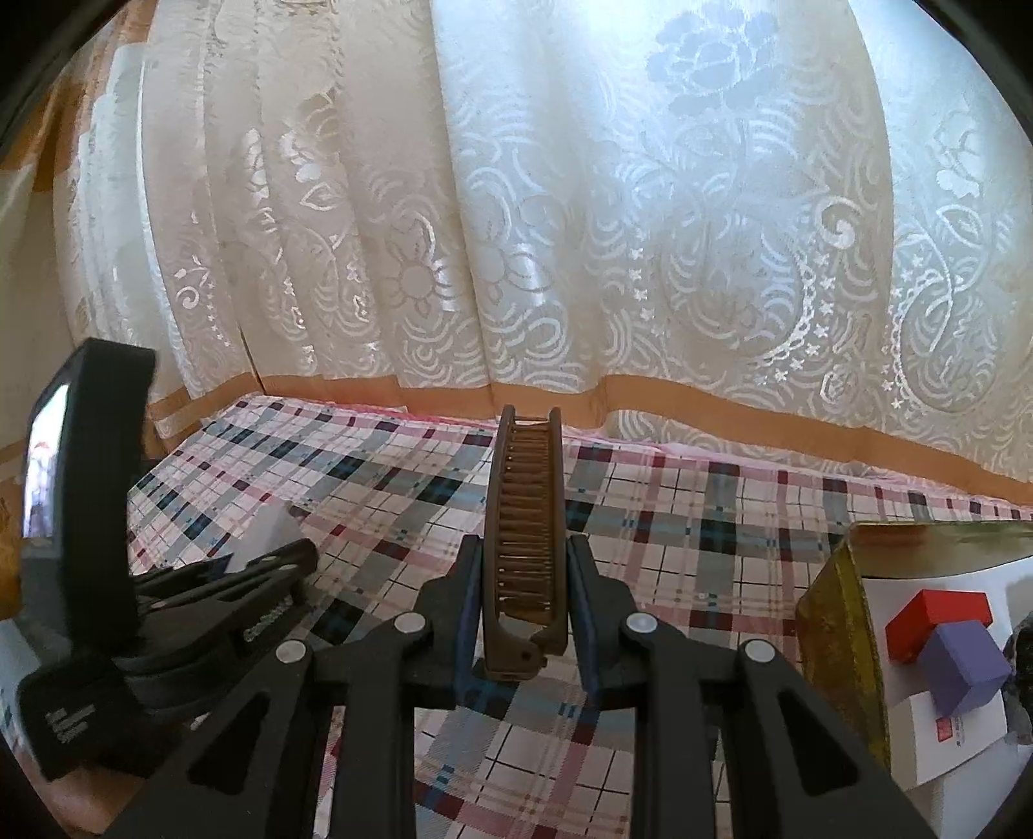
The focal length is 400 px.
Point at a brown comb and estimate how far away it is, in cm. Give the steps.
Pixel: (525, 523)
Edges: (483, 543), (565, 543)
Size in pixels = 565 − 483 = 82 px
Real size ≈ 2.4 cm
Depth = focal length × real size ÷ size in pixels = 400 × 2.4 ÷ 82 = 11.7 cm
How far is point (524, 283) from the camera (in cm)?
22.8
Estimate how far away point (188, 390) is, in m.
0.405
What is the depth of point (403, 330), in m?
0.288
